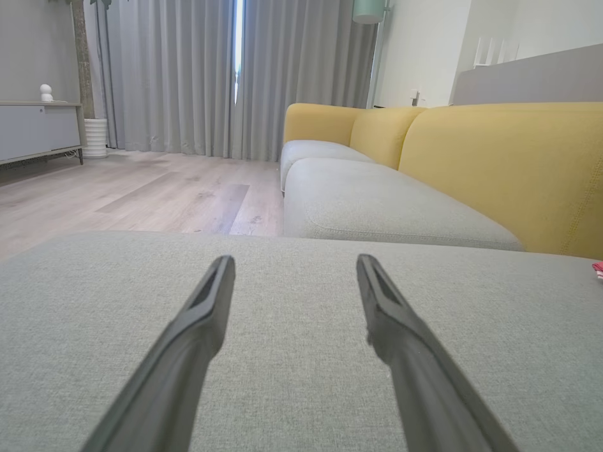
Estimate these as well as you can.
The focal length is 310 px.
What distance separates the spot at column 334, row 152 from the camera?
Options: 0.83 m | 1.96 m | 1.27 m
1.96 m

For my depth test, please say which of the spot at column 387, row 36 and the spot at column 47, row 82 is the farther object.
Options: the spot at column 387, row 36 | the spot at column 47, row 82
the spot at column 387, row 36

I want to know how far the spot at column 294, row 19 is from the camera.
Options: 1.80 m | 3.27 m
3.27 m

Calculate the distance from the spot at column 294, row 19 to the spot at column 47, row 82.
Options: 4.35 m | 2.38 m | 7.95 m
2.38 m

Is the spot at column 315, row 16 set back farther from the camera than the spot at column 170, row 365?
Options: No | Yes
Yes

